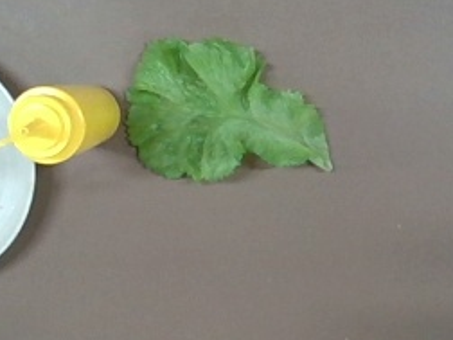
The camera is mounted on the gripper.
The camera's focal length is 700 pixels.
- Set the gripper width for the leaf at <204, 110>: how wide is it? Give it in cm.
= 10
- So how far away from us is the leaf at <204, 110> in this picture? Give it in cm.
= 55
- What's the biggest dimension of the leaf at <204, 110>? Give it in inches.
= 6
